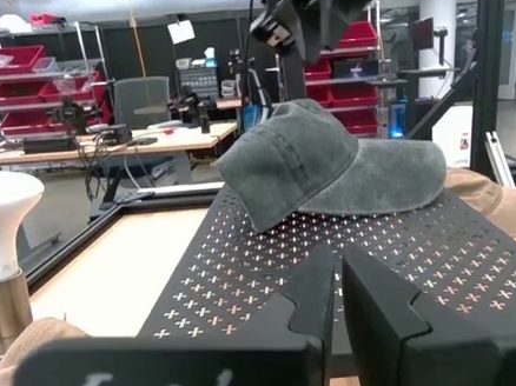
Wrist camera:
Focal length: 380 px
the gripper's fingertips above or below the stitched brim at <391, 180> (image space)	Below.
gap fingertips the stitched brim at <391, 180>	8.5 inches.
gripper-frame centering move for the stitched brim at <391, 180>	2.4 inches right / 1.5 inches down.
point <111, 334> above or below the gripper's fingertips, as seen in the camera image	Below.
